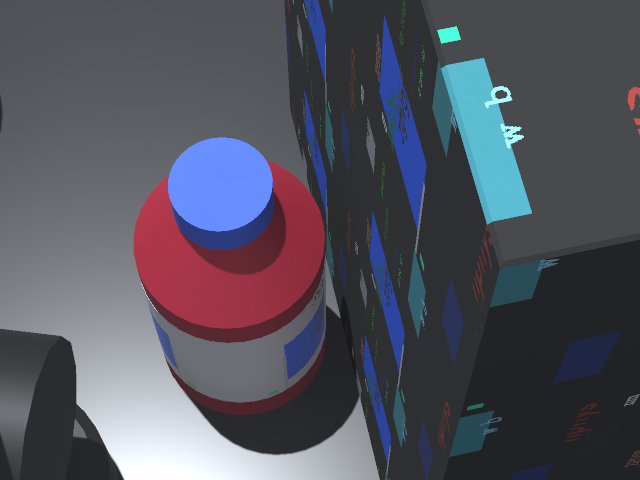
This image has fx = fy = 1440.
Looking at this photo, what's the depth of the bottle located at 234,277, in cm? Tell me briefly. The depth is 42.5 centimeters.
how far away is pixel 609,7 from the camera in this shot
Give it in cm. Tell me briefly. Maybe 24.2 centimeters.
How much depth separates pixel 421,371 from pixel 320,196, in cm? Tell me briefly. It's 17.1 centimeters deeper.
What's the distance between pixel 323,187 and the bottle located at 234,277, in cm? Tell me briefly. Looks like 7.7 centimeters.
Range to pixel 323,187, in cm? Tell me briefly. Estimated at 49.1 centimeters.
Pick the nearer of pixel 383,203 and pixel 152,241. Tell me briefly. Pixel 383,203 is closer.
In this picture, how far from the camera is pixel 297,224, in cm? Tell me briefly. It's roughly 43.5 centimeters from the lens.
